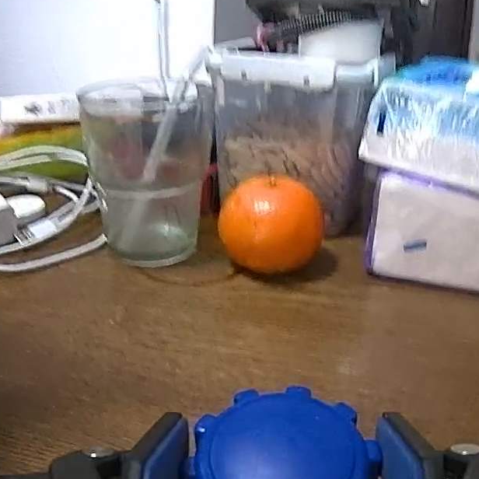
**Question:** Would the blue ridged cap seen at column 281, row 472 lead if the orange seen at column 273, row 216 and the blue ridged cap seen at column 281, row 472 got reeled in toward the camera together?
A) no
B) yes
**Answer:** B

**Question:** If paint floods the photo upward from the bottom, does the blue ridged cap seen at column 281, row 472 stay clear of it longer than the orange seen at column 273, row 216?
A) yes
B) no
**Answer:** B

